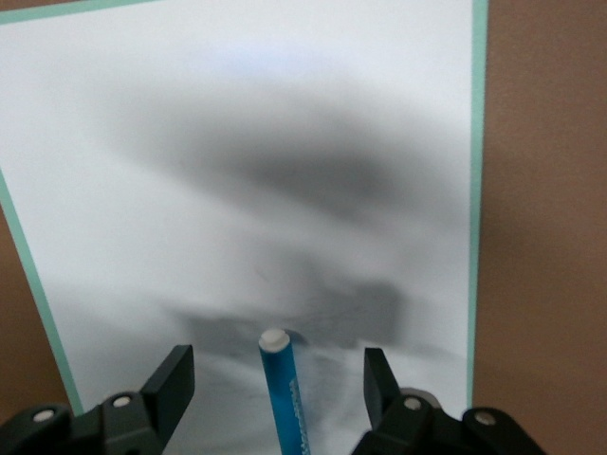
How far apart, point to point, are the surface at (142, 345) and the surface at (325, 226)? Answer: 4.6 inches.
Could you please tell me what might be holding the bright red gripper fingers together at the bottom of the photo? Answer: The gripper fingers are actually black rather than red, and round metal screws or bolts are visible on them.
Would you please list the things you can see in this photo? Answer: In view are a blue pen-like object with a pale end, two black gripper fingers, a white surface with green edging, and a brown surface around it.
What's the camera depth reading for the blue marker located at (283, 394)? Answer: 7.0 inches.
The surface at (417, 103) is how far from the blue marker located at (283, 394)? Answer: 5.8 inches.
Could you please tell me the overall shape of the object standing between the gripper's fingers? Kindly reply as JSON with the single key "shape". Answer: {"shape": "cylinder"}
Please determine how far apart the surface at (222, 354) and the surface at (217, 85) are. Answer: 5.1 inches.
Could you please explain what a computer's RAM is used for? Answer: RAM temporarily holds the data and programs a computer is actively using so that the processor can reach them quickly.
